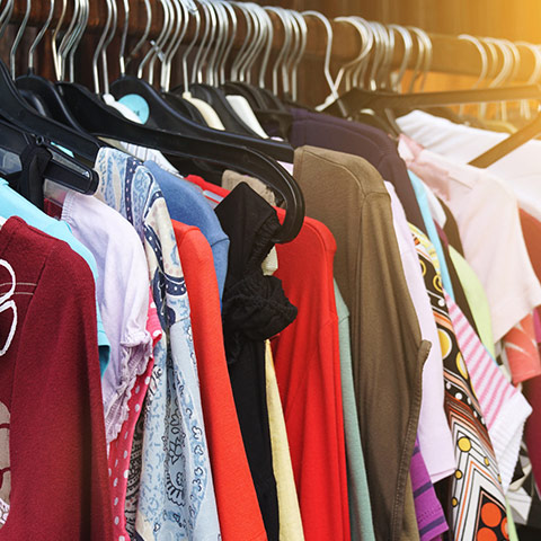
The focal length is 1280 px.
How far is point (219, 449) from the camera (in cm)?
119.5
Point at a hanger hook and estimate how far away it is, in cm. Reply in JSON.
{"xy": [327, 51], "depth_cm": 172.1}
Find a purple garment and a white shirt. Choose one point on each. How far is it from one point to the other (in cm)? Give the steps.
Purple garment: at (360, 148), depth: about 152.6 cm
White shirt: at (116, 298), depth: about 116.0 cm
Difference in the image plane: about 29.3 cm
Depth difference = 152.6 - 116.0 = 36.6 cm
Distance = sqrt(difference in the image plane^2 + depth difference^2) = sqrt(29.3^2 + 36.6^2) = 46.9 cm
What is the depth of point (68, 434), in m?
1.08
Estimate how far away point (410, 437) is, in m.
1.33
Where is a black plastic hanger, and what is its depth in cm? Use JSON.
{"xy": [475, 96], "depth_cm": 167.9}
